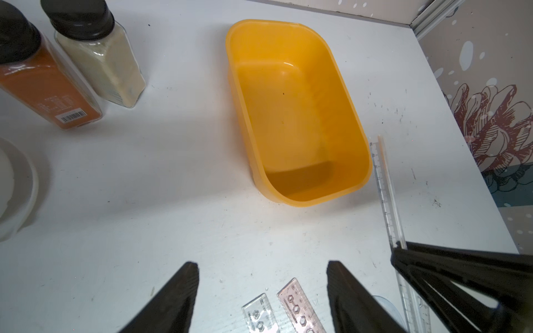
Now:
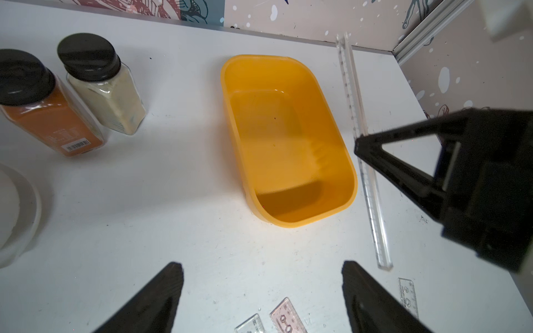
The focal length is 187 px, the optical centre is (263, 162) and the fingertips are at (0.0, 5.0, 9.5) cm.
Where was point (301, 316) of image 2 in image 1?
[309, 296]
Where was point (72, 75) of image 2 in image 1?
[60, 32]
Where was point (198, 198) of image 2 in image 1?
[203, 176]
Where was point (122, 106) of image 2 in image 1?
[118, 73]
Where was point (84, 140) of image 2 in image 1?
[80, 111]
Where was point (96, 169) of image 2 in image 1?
[94, 143]
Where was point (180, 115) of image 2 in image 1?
[182, 88]
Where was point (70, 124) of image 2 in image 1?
[62, 91]
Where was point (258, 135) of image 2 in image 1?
[266, 111]
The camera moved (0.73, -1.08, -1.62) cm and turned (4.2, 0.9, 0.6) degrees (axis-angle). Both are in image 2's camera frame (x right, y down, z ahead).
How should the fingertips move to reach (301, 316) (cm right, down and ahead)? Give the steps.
Same point in image 1: (309, 296)
Lens distortion: small
With the camera's turn undone = (309, 296) rotated by (-4.2, -0.9, -0.6) degrees = (310, 317)
Shift in x = 310 - 301 = 9 px, too small to triangulate
Depth by eye ~ 24.6 cm
Right of the camera ~ 5.0 cm
Down from the camera ~ 19.0 cm
Offset = (right, down, depth) - fingertips = (5.0, 19.0, 24.6) - (0.0, 5.0, 9.5) = (5.0, 14.0, 15.1) cm
Between the fingers? no
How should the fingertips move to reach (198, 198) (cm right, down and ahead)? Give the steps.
Same point in image 1: (203, 176)
Lens distortion: small
With the camera's turn undone = (203, 176) rotated by (-4.2, -0.9, -0.6) degrees = (199, 191)
Shift in y = 191 - 198 = -7 px, too small to triangulate
Depth by eye ~ 25.6 cm
Right of the camera ~ -8.9 cm
Down from the camera ~ 4.6 cm
Offset = (right, down, depth) - fingertips = (-8.9, 4.6, 25.6) - (0.0, 5.0, 9.5) = (-8.9, -0.4, 16.1) cm
Between the fingers? no
